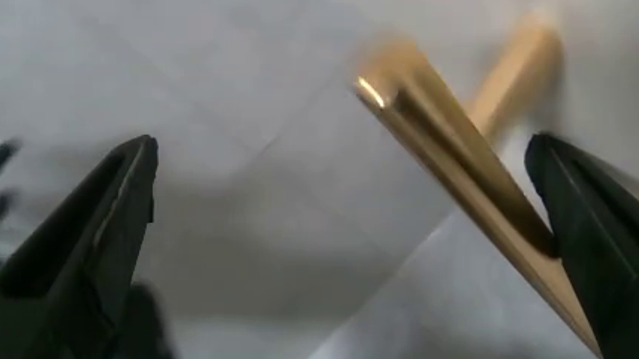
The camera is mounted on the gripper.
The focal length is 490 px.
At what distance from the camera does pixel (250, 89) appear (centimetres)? ~58.1 centimetres
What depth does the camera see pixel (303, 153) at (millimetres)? ~661 millimetres
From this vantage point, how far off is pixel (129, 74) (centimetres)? ~52.3 centimetres
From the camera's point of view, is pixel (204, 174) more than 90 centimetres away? No
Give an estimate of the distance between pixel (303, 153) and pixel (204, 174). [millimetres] ~134 millimetres
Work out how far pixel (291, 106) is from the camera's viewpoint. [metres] ~0.616 metres
